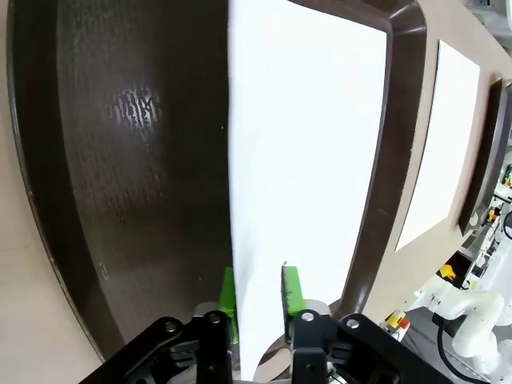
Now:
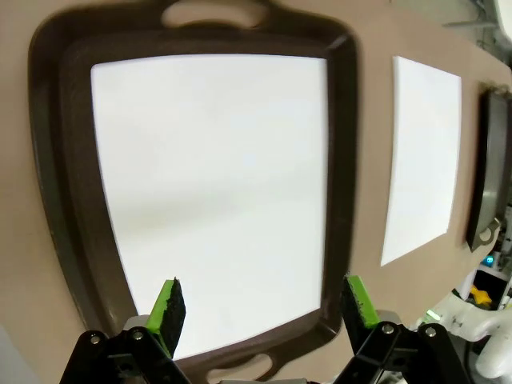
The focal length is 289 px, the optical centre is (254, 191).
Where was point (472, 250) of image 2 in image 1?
[463, 235]
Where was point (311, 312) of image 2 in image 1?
[332, 303]
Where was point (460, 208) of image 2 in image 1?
[460, 194]
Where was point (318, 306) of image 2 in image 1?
[339, 297]
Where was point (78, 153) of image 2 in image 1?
[84, 129]
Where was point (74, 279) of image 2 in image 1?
[83, 308]
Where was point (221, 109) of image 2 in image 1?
[288, 76]
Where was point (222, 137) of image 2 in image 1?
[285, 113]
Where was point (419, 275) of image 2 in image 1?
[419, 258]
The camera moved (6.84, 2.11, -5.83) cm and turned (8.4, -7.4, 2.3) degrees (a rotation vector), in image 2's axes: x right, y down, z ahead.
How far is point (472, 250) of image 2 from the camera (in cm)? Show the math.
Match in image 1: (463, 235)
Lens distortion: too large to triangulate
Depth ≈ 53.7 cm
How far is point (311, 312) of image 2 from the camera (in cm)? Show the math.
Match in image 1: (332, 303)
Lens distortion: too large to triangulate
Depth ≈ 34.7 cm
